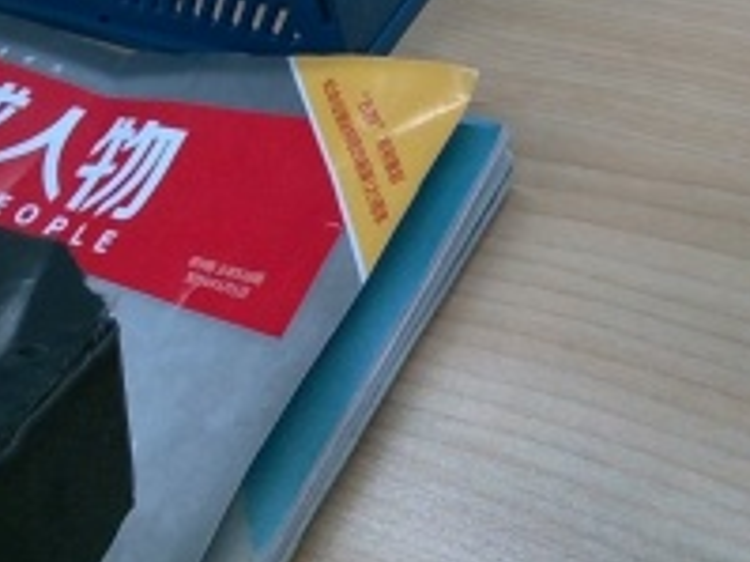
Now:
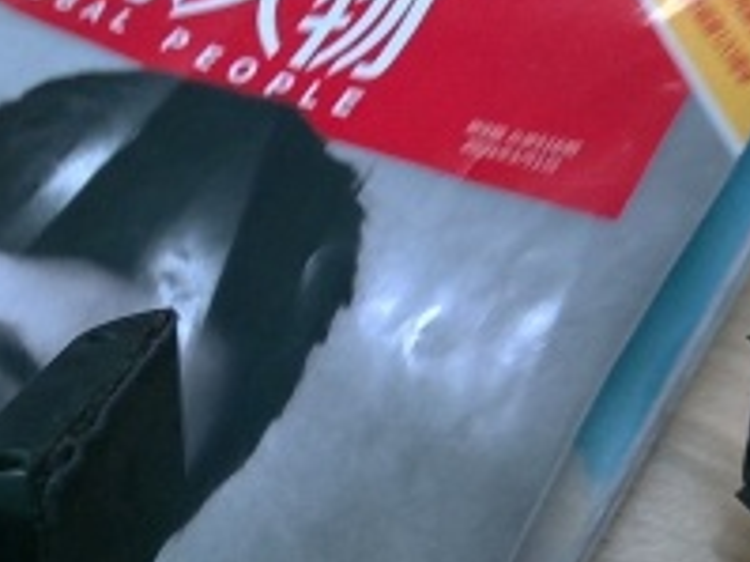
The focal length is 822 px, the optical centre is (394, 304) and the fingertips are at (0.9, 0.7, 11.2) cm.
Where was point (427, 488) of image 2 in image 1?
out of view
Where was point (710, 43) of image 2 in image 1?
[361, 189]
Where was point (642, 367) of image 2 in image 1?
[295, 455]
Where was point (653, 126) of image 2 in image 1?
[315, 258]
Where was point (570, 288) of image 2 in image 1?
[244, 394]
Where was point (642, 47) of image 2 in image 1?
[316, 192]
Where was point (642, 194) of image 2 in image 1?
[300, 315]
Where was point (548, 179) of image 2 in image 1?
[239, 304]
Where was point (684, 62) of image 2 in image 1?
[342, 205]
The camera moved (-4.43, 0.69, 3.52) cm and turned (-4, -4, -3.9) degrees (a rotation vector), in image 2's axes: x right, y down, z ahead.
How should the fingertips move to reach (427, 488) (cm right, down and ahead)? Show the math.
In image 1: out of view, so can't triangulate
Depth ≈ 11.8 cm
Right of the camera = (x − centre x) × depth ÷ focal length = (427 − 394) × 11.8 ÷ 822 = 0.5 cm
Down from the camera = (y − centre y) × depth ÷ focal length = (488 − 304) × 11.8 ÷ 822 = 2.6 cm
From the fingertips = (right, down, depth) − fingertips = (0.5, 2.6, 11.8) − (0.9, 0.7, 11.2) = (-0.4, 1.9, 0.6) cm
Would the fingertips close on that exact spot? no
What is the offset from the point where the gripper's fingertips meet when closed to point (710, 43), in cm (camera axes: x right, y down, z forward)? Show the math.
In image 1: (361, 189)
Lens distortion: small
Without the rotation = (361, 189) rotated by (4, 4, 3.9) degrees = (428, 130)
Parallax in x = 428 − 710 = -282 px
Pixels from centre = 428 − 394 = 34 px
Depth = (focal length × move right − pixels from centre × move ahead) ÷ parallax = (822 × (-4.43) − 34 × 3.52) ÷ (-282) = (-3641.46 − 119.68) ÷ (-282) = -3761.14 ÷ (-282) = 13.3 cm
Right of the camera = (x − centre x) × depth ÷ focal length = (710 − 394) × 13.3 ÷ 822 = 5.1 cm
Down from the camera = (y − centre y) × depth ÷ focal length = (43 − 304) × 13.3 ÷ 822 = -4.2 cm
From the fingertips = (right, down, depth) − fingertips = (5.1, -4.2, 13.3) − (0.9, 0.7, 11.2) = (4.2, -4.9, 2.1) cm
Would the fingertips close on that exact spot? no
